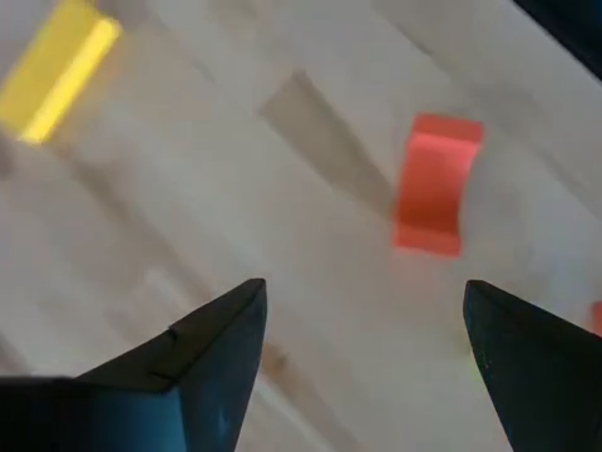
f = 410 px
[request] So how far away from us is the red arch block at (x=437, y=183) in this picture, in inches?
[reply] 7.6
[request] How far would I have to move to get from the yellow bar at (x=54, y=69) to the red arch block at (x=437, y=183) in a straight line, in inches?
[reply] 8.0
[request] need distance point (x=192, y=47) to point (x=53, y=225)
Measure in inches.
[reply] 4.8
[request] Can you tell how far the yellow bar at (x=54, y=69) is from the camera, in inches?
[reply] 8.6
